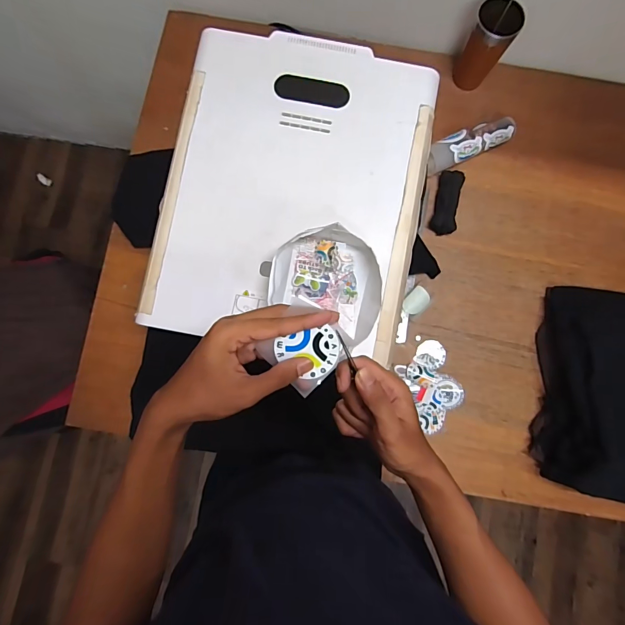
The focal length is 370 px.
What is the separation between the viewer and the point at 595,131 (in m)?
0.795

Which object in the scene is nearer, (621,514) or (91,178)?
(621,514)

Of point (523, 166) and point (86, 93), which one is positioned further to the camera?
point (86, 93)

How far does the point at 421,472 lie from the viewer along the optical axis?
36.1 cm

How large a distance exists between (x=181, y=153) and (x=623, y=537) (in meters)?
1.995

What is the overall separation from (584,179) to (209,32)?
778 mm

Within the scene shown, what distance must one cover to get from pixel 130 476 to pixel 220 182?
0.437m

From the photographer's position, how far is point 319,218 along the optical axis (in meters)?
0.592

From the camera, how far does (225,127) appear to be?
60.0cm

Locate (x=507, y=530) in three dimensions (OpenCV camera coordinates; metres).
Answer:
(0.753, 0.843, 1.445)

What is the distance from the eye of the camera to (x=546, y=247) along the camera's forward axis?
2.494 feet

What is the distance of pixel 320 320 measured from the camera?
1.072ft

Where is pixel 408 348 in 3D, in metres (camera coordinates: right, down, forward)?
(0.190, 0.072, 0.739)

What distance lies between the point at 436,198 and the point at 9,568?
1909mm

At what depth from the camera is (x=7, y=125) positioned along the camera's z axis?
1.605m

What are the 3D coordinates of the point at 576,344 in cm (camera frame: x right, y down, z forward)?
(46.8, 5.7, 66.3)

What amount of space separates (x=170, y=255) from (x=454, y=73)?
0.698 metres

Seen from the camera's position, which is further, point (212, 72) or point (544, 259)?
point (544, 259)

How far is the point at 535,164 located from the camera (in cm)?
79.6

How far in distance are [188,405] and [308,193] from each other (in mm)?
401

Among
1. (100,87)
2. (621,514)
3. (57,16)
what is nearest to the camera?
(621,514)

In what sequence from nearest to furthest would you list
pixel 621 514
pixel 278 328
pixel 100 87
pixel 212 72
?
1. pixel 278 328
2. pixel 212 72
3. pixel 621 514
4. pixel 100 87

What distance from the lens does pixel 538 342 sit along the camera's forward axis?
0.741 m
